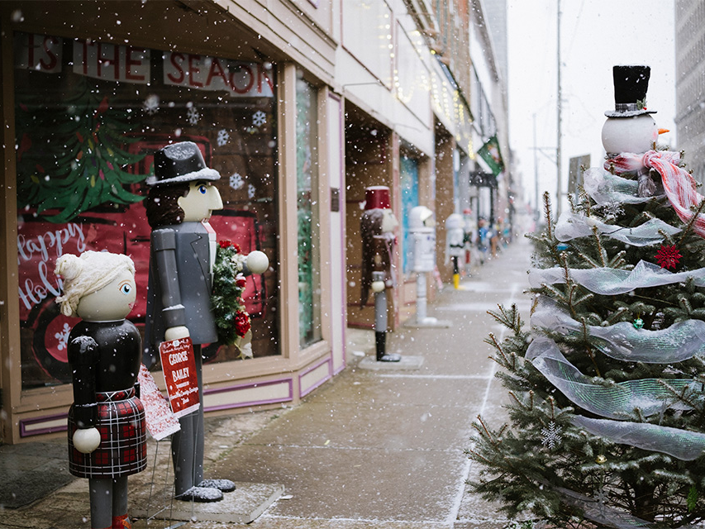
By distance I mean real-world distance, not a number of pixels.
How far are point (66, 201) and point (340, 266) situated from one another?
352 centimetres

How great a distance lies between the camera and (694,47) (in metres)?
5.27

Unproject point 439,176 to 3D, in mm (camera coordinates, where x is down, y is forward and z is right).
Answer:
(-2162, 18684, 2131)

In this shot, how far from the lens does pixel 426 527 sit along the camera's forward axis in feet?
13.2

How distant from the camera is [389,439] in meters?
5.74

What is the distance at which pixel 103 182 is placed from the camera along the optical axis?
5.99 meters

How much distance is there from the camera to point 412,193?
51.5ft

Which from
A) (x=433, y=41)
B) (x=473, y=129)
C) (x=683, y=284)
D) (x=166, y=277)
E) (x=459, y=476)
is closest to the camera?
(x=683, y=284)

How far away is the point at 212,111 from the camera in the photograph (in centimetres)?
656

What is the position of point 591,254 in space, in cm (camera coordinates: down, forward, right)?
(-4, 341, 107)

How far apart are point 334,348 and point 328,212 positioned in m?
1.45

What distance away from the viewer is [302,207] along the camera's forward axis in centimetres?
748

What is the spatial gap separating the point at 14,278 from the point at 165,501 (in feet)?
6.85

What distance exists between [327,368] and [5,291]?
11.3 ft

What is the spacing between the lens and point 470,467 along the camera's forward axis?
504cm

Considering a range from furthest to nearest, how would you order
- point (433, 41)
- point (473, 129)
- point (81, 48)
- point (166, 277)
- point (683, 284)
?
point (473, 129) > point (433, 41) > point (81, 48) > point (166, 277) > point (683, 284)

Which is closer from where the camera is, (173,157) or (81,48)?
(173,157)

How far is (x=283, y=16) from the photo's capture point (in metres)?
6.43

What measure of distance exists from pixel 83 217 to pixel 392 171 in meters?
6.48

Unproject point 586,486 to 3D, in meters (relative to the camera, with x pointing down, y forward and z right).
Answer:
(0.99, 3.39, 1.04)

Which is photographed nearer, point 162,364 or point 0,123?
point 162,364

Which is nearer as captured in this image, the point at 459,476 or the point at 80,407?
the point at 80,407

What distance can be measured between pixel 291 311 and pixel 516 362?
366 centimetres
